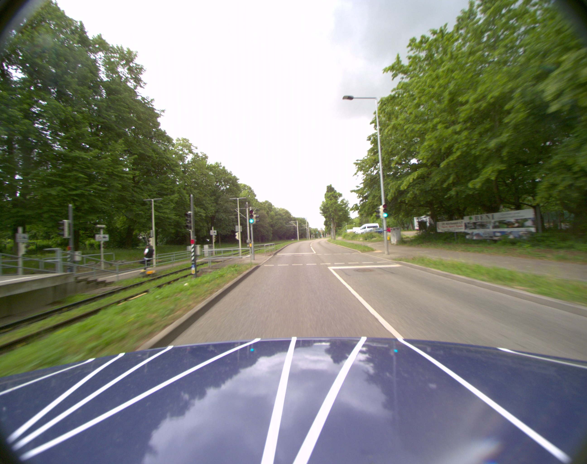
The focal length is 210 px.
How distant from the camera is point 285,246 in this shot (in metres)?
27.5

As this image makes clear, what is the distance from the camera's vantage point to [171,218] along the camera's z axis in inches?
936

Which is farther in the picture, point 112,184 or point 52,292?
point 112,184

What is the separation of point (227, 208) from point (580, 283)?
39143 millimetres

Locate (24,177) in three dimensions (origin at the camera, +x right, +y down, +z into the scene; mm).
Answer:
(-20904, -4369, 15933)

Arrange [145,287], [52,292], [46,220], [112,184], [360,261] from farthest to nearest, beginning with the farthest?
[112,184], [46,220], [360,261], [145,287], [52,292]

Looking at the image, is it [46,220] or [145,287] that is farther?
[46,220]

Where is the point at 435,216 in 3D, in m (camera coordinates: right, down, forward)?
(12.49, -1.53, 18.30)

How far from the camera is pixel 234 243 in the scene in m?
50.5

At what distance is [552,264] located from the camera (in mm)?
7299

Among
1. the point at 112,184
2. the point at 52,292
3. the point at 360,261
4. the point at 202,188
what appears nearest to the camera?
the point at 52,292

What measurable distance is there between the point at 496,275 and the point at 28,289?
14.0 metres

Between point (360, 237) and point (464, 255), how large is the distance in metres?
24.1

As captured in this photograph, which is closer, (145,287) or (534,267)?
(534,267)

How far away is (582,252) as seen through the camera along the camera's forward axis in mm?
7807

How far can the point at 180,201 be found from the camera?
30.2 meters

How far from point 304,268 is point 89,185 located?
19042 mm

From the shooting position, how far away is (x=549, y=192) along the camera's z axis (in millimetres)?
7177

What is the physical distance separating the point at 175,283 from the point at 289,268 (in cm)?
563

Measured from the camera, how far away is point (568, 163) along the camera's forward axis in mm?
6384

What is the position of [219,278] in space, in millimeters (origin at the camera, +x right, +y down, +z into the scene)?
(-2634, 1541, 7218)

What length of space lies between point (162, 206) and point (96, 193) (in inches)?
266

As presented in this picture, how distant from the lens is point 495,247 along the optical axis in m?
10.9
